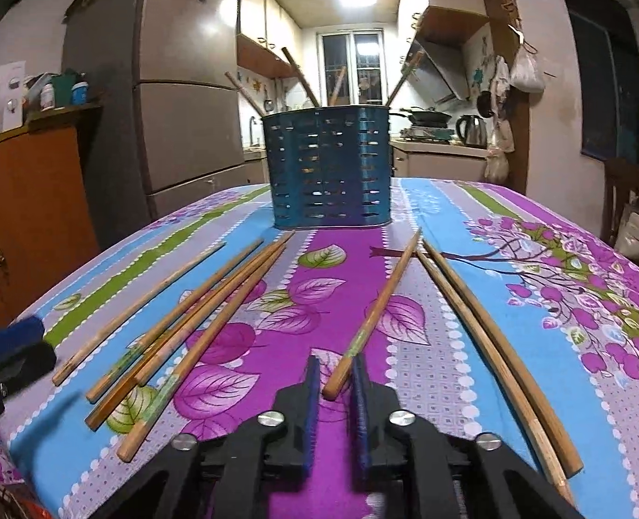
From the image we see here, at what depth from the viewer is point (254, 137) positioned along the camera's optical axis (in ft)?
8.14

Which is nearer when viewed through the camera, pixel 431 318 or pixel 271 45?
pixel 431 318

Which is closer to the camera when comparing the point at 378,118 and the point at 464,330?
the point at 464,330

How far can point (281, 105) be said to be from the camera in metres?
3.08

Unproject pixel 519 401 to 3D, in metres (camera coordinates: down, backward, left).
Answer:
(0.058, -0.089, -0.085)

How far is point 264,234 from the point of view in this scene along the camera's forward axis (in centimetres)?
33.8

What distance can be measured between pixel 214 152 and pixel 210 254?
2.779 ft

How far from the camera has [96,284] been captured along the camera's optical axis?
0.27m

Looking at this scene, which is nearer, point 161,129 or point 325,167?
point 325,167

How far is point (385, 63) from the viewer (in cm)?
280.6

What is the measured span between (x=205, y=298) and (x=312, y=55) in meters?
3.64

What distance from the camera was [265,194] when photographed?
23.91 inches

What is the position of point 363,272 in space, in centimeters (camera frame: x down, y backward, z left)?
(1.0, -22.3, -3.5)

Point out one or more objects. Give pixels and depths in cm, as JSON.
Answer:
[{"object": "single chopstick", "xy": [373, 315], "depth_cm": 16.4}, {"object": "blue holder", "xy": [330, 166], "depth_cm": 30.8}]

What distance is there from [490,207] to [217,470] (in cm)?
47.9

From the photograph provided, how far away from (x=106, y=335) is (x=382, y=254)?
243mm

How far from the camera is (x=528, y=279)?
18.6cm

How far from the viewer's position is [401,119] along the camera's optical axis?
2953 millimetres
